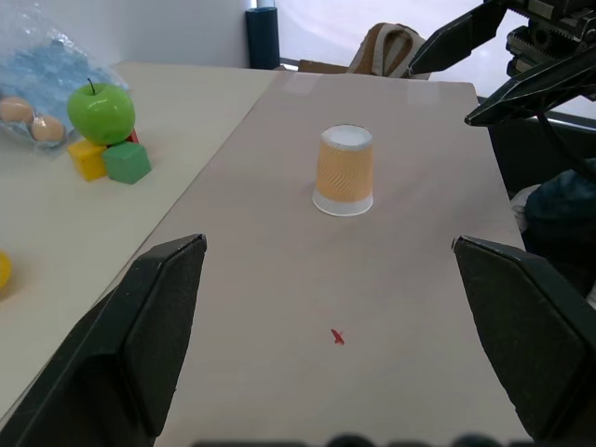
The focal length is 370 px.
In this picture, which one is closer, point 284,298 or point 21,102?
point 284,298

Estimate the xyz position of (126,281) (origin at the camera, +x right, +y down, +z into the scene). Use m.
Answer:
(-0.033, 0.011, 0.071)

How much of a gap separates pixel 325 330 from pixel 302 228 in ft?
0.43

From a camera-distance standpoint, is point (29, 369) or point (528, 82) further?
point (29, 369)

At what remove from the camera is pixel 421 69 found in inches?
9.97

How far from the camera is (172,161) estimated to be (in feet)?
1.75

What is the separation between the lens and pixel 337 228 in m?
0.41

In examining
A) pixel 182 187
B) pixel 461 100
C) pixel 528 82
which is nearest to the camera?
pixel 528 82

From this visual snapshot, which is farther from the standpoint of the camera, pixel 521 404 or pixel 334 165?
pixel 334 165

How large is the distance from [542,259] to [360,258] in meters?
0.30

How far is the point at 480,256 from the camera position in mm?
87

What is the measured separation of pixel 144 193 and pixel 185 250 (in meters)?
0.42

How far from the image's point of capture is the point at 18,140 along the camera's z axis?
0.58m

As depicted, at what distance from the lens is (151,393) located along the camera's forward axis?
2.61 inches

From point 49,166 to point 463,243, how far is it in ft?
1.98

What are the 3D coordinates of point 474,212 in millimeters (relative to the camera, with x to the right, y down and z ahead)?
(203, -13, 419)

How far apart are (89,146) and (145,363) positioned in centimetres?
51.8

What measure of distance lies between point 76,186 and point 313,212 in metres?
0.32

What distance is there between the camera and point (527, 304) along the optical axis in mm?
72

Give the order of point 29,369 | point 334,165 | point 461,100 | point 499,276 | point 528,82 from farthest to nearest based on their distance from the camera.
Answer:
point 461,100 → point 334,165 → point 29,369 → point 528,82 → point 499,276

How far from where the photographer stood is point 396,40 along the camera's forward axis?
1.30 meters

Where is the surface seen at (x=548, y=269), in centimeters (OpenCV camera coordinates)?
(5.1, 0.9, 7.3)

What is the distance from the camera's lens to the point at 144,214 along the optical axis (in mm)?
437
